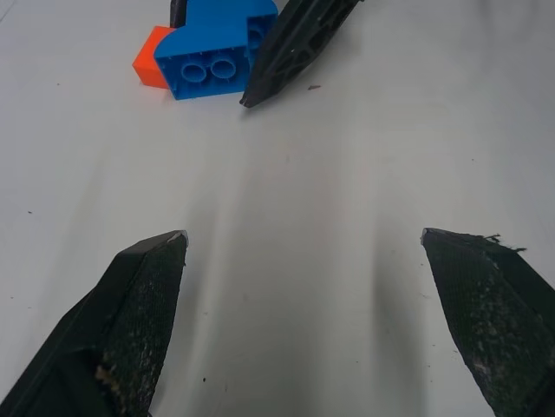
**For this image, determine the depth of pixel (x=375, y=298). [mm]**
Depth: 135mm.

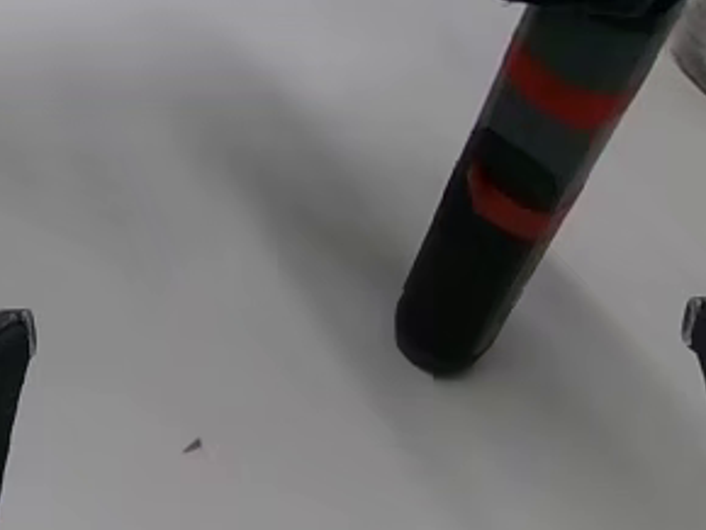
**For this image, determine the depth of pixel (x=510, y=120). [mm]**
Depth: 246mm.

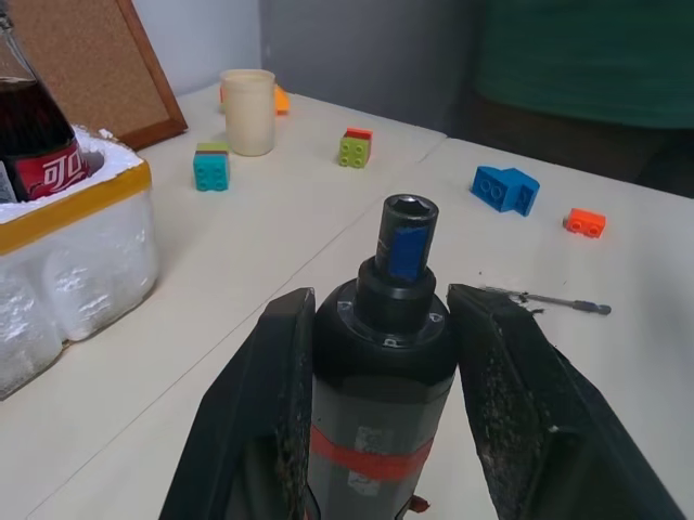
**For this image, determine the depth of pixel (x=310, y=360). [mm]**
Depth: 85mm.

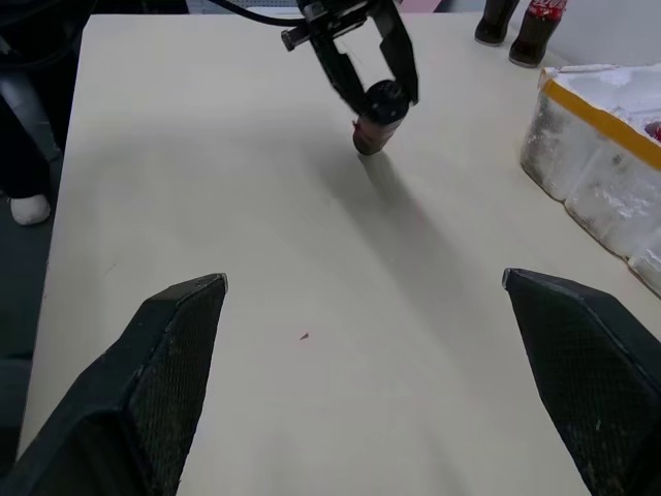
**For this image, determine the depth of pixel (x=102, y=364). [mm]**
Depth: 63mm.

